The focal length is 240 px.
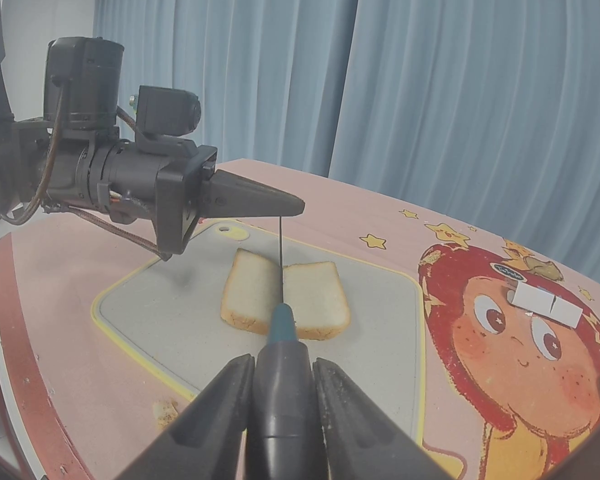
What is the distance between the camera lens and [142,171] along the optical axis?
0.128m

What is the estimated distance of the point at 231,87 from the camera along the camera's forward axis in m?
1.107

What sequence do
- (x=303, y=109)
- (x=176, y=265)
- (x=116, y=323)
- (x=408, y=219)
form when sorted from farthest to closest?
(x=303, y=109), (x=408, y=219), (x=176, y=265), (x=116, y=323)

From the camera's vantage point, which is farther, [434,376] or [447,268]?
[447,268]

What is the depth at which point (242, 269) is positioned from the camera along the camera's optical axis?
0.636 ft

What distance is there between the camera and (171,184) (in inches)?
4.31

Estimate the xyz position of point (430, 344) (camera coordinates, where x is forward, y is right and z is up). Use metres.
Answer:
(0.170, 0.107, -0.085)

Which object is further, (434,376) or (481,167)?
(481,167)

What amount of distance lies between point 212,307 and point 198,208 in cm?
7.7

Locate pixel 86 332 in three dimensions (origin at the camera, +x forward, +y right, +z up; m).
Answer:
(0.130, -0.159, -0.070)

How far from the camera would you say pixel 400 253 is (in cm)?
28.5

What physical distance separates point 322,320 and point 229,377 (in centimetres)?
10.1

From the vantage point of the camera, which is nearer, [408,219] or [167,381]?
[167,381]

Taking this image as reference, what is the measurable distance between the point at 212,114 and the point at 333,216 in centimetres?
127.5

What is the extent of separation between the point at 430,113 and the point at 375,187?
1.209 ft

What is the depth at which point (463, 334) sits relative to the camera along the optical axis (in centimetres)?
18.1

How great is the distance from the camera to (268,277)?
192 millimetres

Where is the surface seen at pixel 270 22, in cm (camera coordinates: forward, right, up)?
(84.6, -12.3, 100.7)

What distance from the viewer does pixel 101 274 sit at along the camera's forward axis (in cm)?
18.1

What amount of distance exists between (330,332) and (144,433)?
0.431 feet

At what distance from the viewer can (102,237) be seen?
0.757 feet

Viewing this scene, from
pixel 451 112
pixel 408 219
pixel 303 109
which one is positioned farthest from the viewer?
pixel 303 109

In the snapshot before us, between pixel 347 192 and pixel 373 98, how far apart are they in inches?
24.36
